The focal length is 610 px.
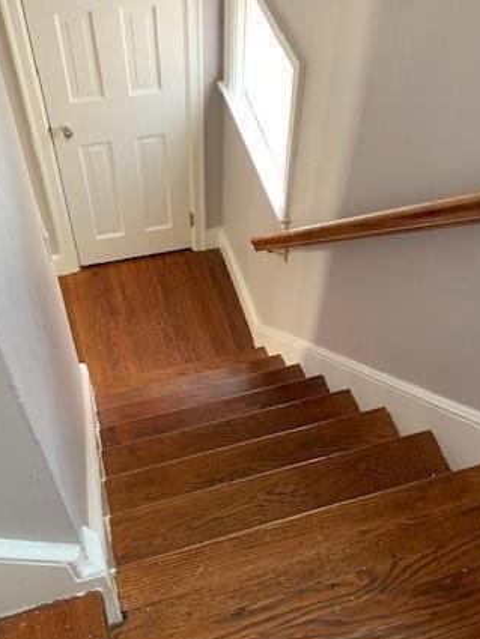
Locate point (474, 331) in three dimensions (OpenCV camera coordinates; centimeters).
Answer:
(53, 3, 135)

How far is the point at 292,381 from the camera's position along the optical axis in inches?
99.3

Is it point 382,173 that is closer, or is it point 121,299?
point 382,173

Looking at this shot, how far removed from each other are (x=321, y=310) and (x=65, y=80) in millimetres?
1802

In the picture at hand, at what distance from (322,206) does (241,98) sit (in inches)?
49.3

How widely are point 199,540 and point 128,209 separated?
2.67 meters

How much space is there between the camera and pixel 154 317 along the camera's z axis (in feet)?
11.8

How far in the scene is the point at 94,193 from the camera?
3.59 metres

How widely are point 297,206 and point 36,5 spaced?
1.53 m

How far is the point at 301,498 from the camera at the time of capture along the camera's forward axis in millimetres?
1472

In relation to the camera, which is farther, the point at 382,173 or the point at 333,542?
the point at 382,173

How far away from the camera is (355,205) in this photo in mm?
1838

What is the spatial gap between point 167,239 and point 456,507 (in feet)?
9.75

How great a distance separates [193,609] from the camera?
42.6 inches

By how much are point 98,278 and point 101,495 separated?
103 inches

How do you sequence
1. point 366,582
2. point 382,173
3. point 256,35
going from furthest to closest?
1. point 256,35
2. point 382,173
3. point 366,582

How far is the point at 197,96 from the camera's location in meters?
3.35

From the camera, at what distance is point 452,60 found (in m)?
1.28

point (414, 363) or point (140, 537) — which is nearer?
point (140, 537)

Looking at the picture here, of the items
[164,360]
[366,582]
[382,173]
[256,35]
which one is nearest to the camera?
[366,582]

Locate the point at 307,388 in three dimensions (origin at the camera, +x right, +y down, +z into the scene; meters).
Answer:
(0.26, 0.27, 2.32)

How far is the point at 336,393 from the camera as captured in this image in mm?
2115

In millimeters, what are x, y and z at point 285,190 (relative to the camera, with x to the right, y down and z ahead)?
(182, -507, 2450)
